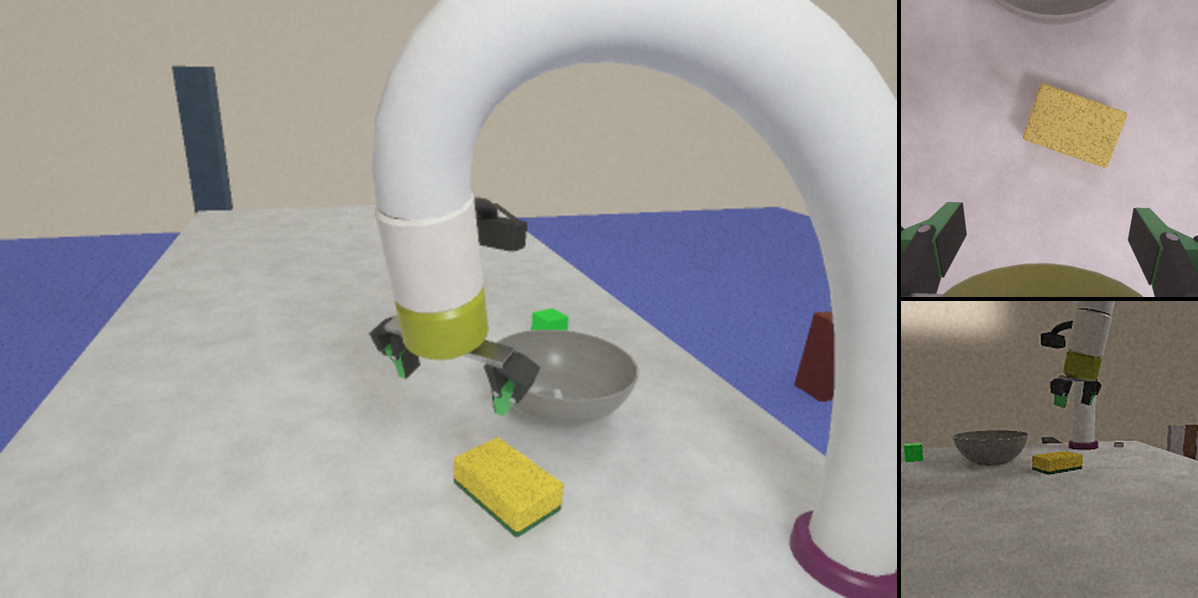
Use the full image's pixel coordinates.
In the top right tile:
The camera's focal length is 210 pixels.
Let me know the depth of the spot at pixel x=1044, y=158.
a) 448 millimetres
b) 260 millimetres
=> b)
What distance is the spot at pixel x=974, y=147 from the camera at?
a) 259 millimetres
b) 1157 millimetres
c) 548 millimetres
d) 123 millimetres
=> a)
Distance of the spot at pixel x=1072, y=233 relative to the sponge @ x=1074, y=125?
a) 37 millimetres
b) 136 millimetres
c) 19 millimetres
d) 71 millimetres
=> b)
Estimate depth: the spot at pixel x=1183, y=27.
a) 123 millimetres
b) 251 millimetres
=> b)
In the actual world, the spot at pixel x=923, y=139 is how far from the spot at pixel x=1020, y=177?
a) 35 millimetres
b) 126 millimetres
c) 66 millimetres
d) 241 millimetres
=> b)
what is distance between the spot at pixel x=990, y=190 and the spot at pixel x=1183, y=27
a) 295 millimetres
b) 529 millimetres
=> a)
